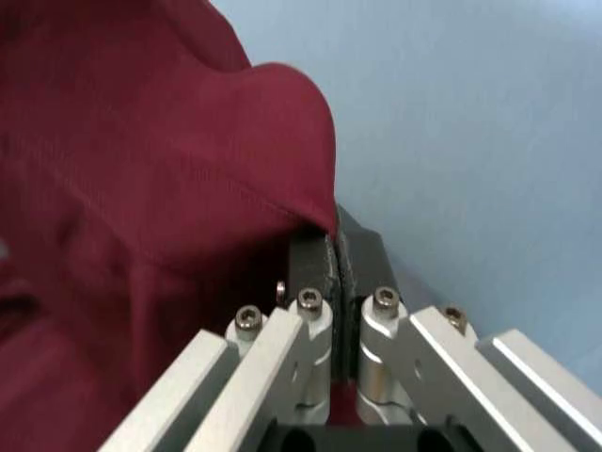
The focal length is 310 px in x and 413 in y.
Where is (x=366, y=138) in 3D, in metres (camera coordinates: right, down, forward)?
(0.112, -0.110, 0.500)

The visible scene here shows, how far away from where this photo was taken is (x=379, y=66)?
0.451 meters

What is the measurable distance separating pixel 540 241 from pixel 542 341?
0.124m

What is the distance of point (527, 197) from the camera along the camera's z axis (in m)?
0.400

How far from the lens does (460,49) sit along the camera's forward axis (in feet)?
1.269

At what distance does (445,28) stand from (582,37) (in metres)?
0.139

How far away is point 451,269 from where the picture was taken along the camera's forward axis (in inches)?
19.47

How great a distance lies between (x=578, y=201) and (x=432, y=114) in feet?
0.630

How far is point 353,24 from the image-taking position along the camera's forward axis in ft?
1.483

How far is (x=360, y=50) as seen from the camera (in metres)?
0.458

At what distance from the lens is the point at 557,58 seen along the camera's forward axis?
339mm

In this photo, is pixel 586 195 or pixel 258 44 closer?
pixel 586 195

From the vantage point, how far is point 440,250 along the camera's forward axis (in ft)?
1.620

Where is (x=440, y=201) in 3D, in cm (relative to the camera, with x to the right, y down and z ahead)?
(21.9, -3.0, 46.6)

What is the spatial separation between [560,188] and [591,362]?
186mm

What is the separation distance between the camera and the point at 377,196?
0.525 metres

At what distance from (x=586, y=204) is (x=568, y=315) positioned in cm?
12.6

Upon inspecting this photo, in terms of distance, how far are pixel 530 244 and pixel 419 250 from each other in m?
0.153

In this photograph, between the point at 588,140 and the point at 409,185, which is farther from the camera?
the point at 409,185

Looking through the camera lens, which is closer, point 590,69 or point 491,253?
point 590,69

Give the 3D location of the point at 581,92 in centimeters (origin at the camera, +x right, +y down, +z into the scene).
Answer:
(31.8, -11.3, 33.6)
